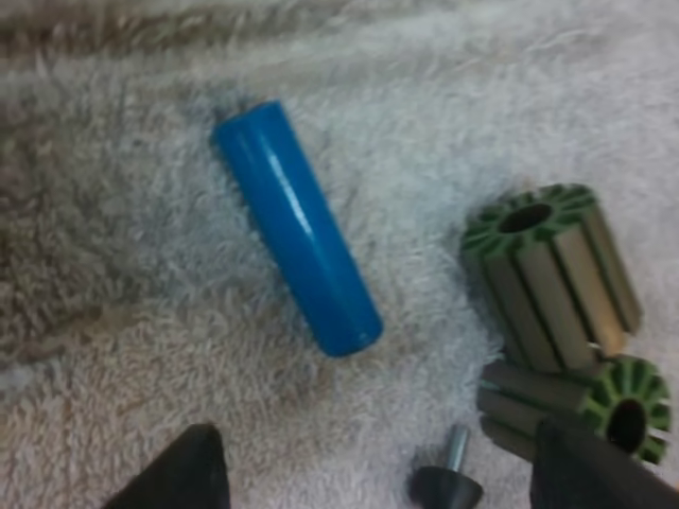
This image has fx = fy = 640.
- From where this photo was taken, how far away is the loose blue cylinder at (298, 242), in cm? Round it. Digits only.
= 15
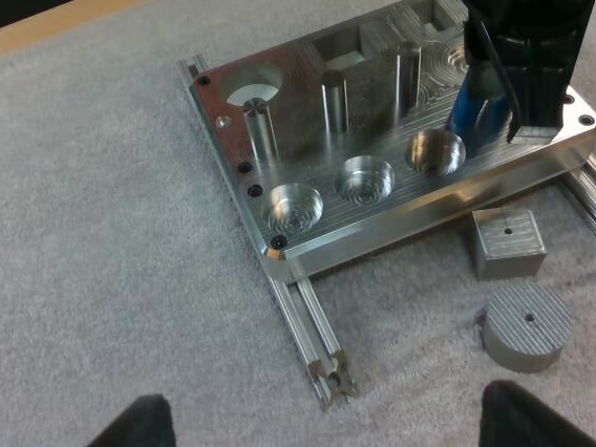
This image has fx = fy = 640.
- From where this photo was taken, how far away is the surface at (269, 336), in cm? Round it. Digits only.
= 43
